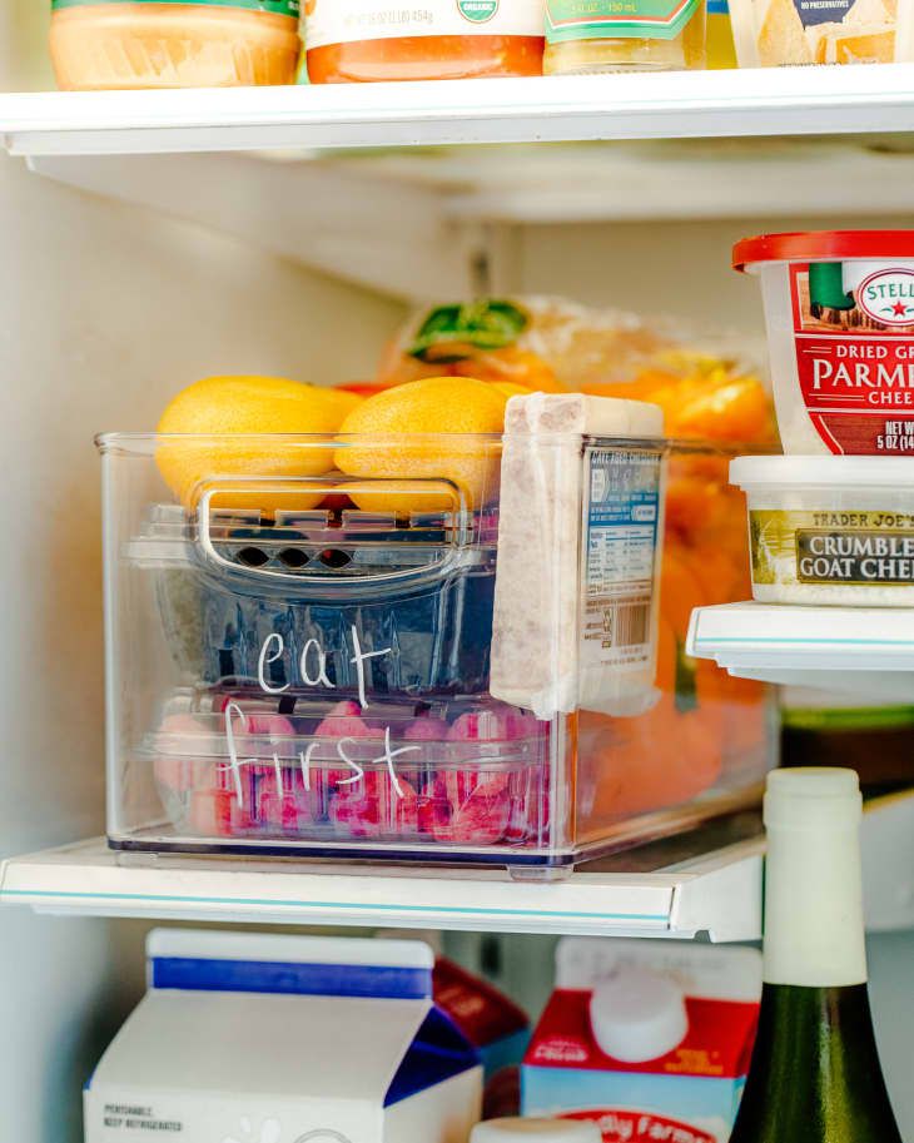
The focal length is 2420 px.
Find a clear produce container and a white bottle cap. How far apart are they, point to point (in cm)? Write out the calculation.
Clear produce container: pixel (418, 649), depth: about 82.5 cm
White bottle cap: pixel (536, 1131), depth: about 84.1 cm
Offset in the image plane: about 17.3 cm
Depth offset = 84.1 - 82.5 = 1.6 cm
Distance = sqrt(offset in the image plane^2 + depth offset^2) = sqrt(17.3^2 + 1.6^2) = 17.4 cm
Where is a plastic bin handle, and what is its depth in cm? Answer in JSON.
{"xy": [334, 535], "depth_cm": 82.4}
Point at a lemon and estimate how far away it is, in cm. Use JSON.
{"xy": [248, 456], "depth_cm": 83.8}
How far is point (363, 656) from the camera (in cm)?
82.8
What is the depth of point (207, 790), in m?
0.839
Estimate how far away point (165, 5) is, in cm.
83.4
